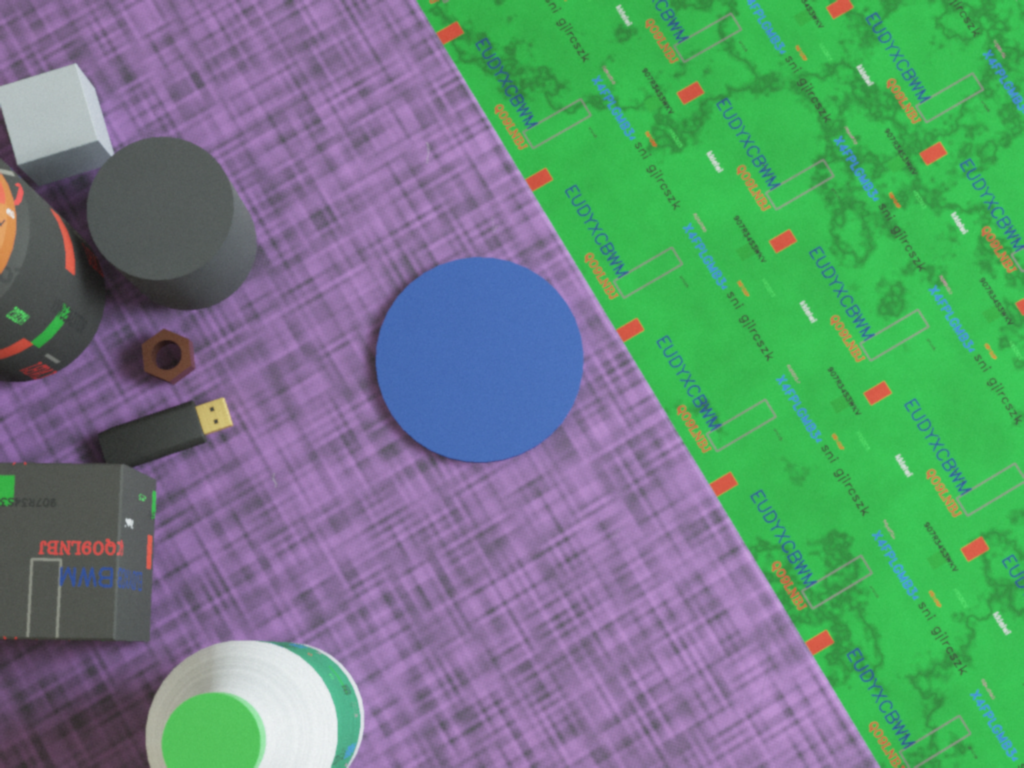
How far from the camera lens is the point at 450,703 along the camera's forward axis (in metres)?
0.728

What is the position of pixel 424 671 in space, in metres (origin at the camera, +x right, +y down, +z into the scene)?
(-0.035, 0.116, 0.730)

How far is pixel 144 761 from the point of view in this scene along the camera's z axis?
72.5cm

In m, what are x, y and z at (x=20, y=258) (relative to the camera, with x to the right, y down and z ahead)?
(-0.170, -0.043, 0.628)

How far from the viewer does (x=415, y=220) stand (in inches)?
29.82

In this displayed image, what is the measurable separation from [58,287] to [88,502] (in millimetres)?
81

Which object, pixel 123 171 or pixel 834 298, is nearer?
pixel 123 171

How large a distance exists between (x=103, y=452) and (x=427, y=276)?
0.493 ft

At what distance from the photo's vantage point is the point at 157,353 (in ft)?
2.459

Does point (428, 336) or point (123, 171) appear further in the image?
point (428, 336)

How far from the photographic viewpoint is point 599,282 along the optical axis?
161.8 cm

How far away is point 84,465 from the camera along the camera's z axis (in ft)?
2.223

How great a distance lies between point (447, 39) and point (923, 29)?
0.434 metres

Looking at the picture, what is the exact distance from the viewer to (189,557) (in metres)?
0.737

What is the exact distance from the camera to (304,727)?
0.587 metres

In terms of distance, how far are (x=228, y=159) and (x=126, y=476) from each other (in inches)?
6.03
